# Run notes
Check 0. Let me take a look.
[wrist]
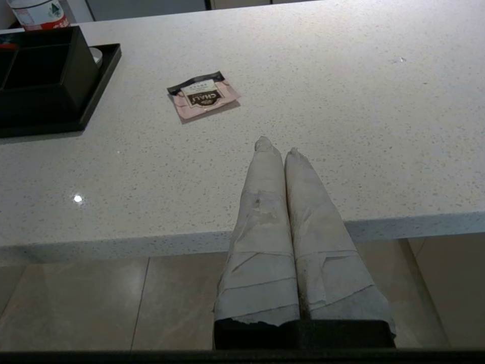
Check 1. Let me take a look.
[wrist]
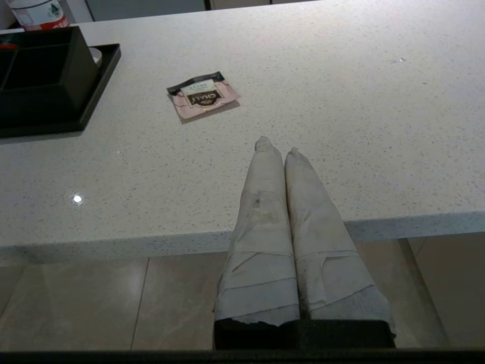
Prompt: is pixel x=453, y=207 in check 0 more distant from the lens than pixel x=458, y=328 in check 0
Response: nope

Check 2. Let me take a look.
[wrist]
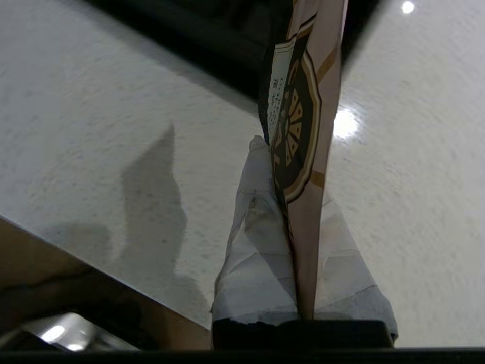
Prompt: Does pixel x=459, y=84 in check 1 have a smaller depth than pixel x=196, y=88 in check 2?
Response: nope

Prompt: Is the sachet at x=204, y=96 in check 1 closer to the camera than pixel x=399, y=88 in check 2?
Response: nope

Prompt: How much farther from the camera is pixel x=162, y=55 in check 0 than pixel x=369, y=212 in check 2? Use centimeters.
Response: 32.6 cm

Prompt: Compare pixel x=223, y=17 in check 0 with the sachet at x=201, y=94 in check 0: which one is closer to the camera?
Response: the sachet at x=201, y=94 in check 0

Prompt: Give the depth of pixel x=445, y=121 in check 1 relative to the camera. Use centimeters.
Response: 40.6 cm

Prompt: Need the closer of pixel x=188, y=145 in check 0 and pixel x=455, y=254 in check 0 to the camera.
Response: pixel x=188, y=145 in check 0

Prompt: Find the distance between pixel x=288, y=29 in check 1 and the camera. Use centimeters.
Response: 62.7 cm

